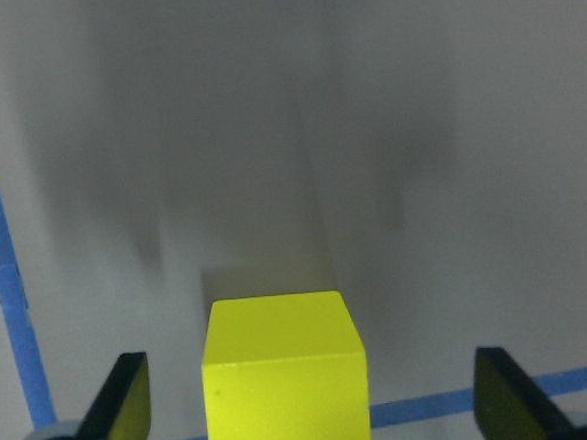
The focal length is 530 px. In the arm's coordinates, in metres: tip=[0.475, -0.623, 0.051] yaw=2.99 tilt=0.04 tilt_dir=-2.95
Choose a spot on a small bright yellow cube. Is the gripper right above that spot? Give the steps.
Small bright yellow cube: pixel (288, 371)
Going straight down, the gripper lands at: (308, 361)
Gap right in the picture ≈ -0.007 m
Gap up in the picture ≈ -0.002 m
Picture right, in the arm's axes = (cos(yaw), sin(yaw)) = (cos(2.99), sin(2.99)) = (-0.989, 0.151)
Picture up, in the arm's axes = (-sin(yaw), cos(yaw)) = (-0.151, -0.989)
Move = gap right · picture right + gap up · picture up = -0.007 · (-0.989, 0.151) + (-0.002) · (-0.151, -0.989) = (0.007, 0.001) m
New position = tip + move = (0.475, -0.623) + (0.007, 0.001) = (0.482, -0.622) m
Distance to move = √(0.007² + 0.001²) = 0.007 m
Lined up (within 0.02 m)? 0.007 < 0.02, so yes
